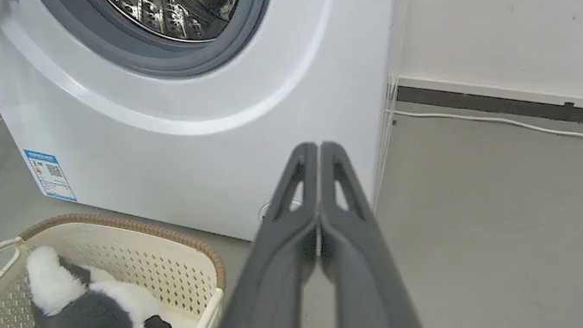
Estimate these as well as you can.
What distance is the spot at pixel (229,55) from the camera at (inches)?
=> 19.9 in.
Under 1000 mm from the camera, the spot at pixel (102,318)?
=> Yep.
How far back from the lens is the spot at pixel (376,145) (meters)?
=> 0.502 m.
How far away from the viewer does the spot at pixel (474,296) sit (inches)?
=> 25.4 in.
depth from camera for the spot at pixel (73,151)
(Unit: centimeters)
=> 68.8 cm.
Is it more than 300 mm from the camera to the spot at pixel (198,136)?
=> Yep.
